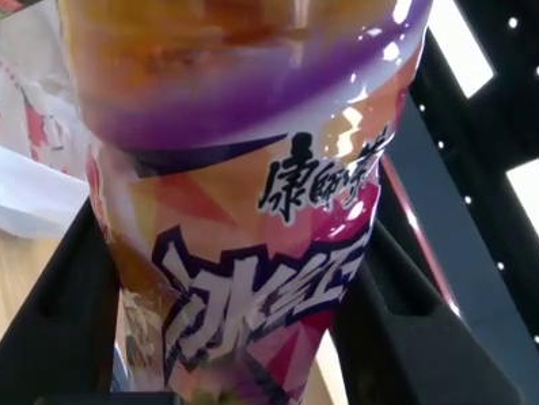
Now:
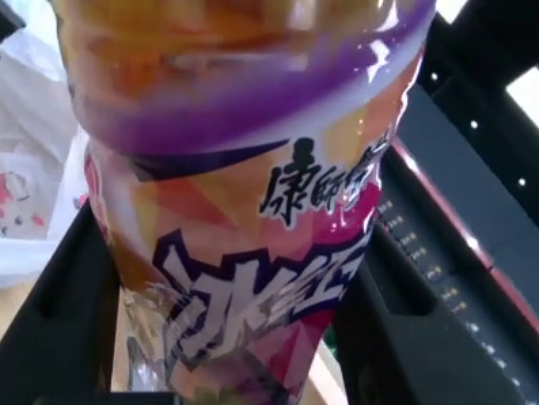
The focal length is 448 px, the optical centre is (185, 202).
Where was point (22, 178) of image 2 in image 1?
[59, 127]
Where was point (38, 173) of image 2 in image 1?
[76, 126]
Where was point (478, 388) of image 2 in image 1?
on the gripper
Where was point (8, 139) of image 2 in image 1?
[53, 81]
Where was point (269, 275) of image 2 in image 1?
on the gripper
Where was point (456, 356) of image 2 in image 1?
on the gripper
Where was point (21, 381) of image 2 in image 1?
on the gripper
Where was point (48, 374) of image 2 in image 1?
on the gripper
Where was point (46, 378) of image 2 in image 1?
on the gripper
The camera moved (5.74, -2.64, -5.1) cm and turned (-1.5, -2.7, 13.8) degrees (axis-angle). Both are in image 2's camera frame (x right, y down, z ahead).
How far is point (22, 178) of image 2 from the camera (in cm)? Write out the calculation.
Same point in image 1: (59, 127)
Lens distortion: small
Without the rotation = (59, 127) rotated by (1.5, 2.7, -13.8) degrees = (65, 146)
Shift in x = 65 - 22 = 43 px
Pixels from centre = 65 - 185 = -120 px
Depth = (focal length × move right - pixels from centre × move ahead) / shift = (448 × 5.74 - (-120) × (-5.1)) / 43 = (2571.52 - 612) / 43 = 1959.52 / 43 = 45.6 cm
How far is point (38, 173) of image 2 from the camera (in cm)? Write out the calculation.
Same point in image 1: (76, 126)
Lens distortion: small
Without the rotation = (76, 126) rotated by (1.5, 2.7, -13.8) degrees = (81, 140)
Shift in x = 81 - 38 = 43 px
Pixels from centre = 81 - 185 = -104 px
Depth = (focal length × move right - pixels from centre × move ahead) / shift = (448 × 5.74 - (-104) × (-5.1)) / 43 = (2571.52 - 530.4) / 43 = 2041.12 / 43 = 47.5 cm
